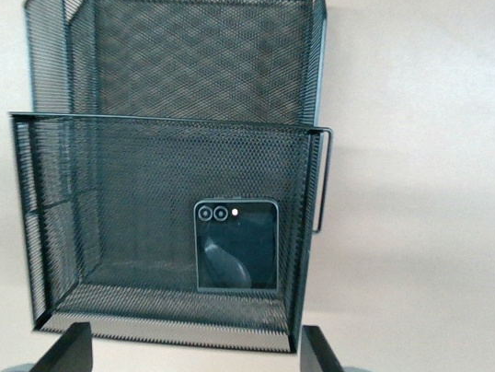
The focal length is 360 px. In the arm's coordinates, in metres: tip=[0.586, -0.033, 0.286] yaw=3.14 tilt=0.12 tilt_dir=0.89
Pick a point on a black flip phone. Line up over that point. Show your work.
Black flip phone: at (235, 245)
Where the gripper would land: (221, 238)
Error right in the picture: about 0.012 m
Error up in the picture: about -0.006 m
Picture right, in the arm's axes = (cos(yaw), sin(yaw)) = (cos(3.14), sin(3.14)) = (-1.000, 0.002)
Picture up, in the arm's axes = (-sin(yaw), cos(yaw)) = (-0.002, -1.000)
Move = error right * picture right + error up * picture up = 0.012 * (-1.000, 0.002) + (-0.006) * (-0.002, -1.000) = (-0.012, 0.006) m
New position = tip + move = (0.586, -0.033) + (-0.012, 0.006) = (0.574, -0.027) m
Length of the move = sqrt((-0.012)^2 + 0.006^2) = 0.013 m
Lined up to begin with (within 0.02 m)? 0.013 < 0.02, so yes
